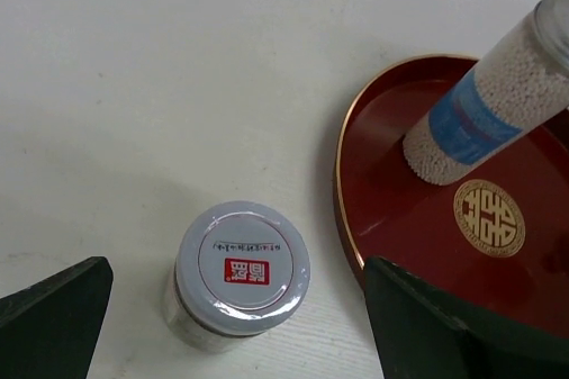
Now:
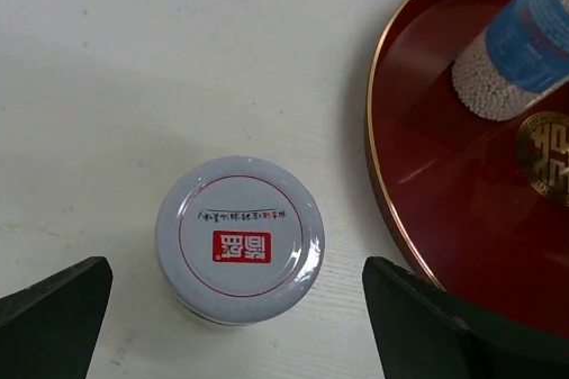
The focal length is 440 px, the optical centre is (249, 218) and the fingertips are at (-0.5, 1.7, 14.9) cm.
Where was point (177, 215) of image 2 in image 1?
[196, 244]
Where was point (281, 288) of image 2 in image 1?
[277, 305]
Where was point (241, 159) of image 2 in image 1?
[245, 203]
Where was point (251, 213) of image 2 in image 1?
[254, 245]
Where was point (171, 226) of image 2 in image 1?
[192, 253]
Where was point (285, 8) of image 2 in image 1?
[269, 82]
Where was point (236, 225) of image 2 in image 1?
[243, 254]
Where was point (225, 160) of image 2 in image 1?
[233, 203]
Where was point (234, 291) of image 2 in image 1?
[240, 306]
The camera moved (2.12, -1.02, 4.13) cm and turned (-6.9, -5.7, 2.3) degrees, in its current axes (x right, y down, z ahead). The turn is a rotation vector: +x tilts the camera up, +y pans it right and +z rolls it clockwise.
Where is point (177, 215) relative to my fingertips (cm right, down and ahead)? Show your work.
Match in image 1: (196, 244)
Lens distortion: small
Corrected for the turn = (196, 244) rotated by (6.9, 5.7, -2.3) degrees = (240, 192)
Disparity in x = 240 − 177 = 63 px
Pixels from centre = 240 − 249 = -9 px
Depth = (focal length × move right − pixels from centre × move ahead) ÷ disparity = (440 × 2.12 − (-9) × 4.13) ÷ 63 = (932.8 − (-37.17)) ÷ 63 = 969.97 ÷ 63 = 15.4 cm
Right of the camera = (x − centre x) × depth ÷ focal length = (177 − 249) × 15.4 ÷ 440 = -2.5 cm
Down from the camera = (y − centre y) × depth ÷ focal length = (215 − 218) × 15.4 ÷ 440 = -0.1 cm
Offset = (right, down, depth) − fingertips = (-2.5, -0.1, 15.4) − (-0.5, 1.7, 14.9) = (-2.0, -1.8, 0.5) cm
Between the fingers? no
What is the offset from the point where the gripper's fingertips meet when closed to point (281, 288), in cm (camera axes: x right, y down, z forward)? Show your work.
Match in image 1: (277, 305)
Lens distortion: small
Corrected for the turn = (277, 305) rotated by (6.9, 5.7, -2.3) degrees = (323, 250)
Disparity in x = 323 − 281 = 42 px
Pixels from centre = 323 − 249 = 74 px
Depth = (focal length × move right − pixels from centre × move ahead) ÷ disparity = (440 × 2.12 − 74 × 4.13) ÷ 42 = (932.8 − 305.62) ÷ 42 = 627.18 ÷ 42 = 14.9 cm
Right of the camera = (x − centre x) × depth ÷ focal length = (281 − 249) × 14.9 ÷ 440 = 1.1 cm
Down from the camera = (y − centre y) × depth ÷ focal length = (288 − 218) × 14.9 ÷ 440 = 2.4 cm
Offset = (right, down, depth) − fingertips = (1.1, 2.4, 14.9) − (-0.5, 1.7, 14.9) = (1.6, 0.7, 0.0) cm
Between the fingers? yes
